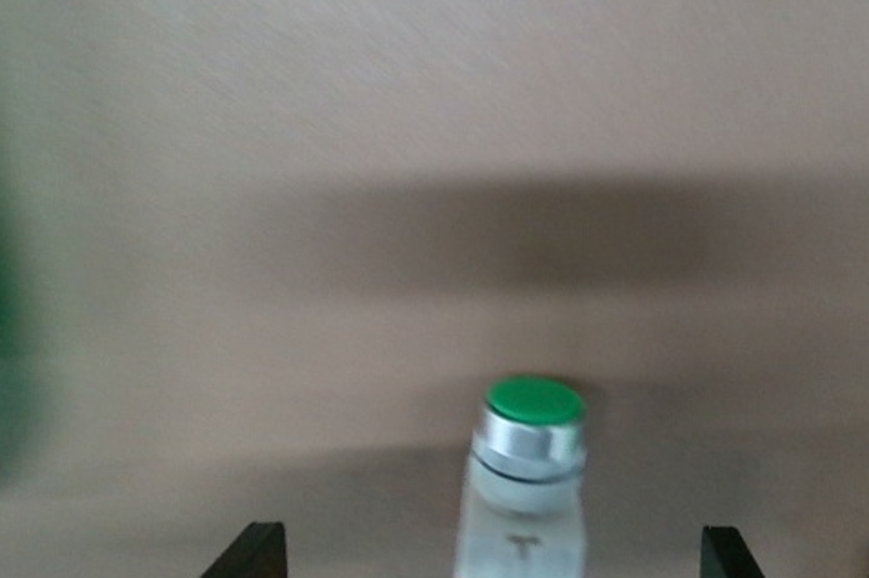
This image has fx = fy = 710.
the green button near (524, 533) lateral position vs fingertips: 0.6 cm to the right
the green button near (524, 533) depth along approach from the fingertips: 0.9 cm
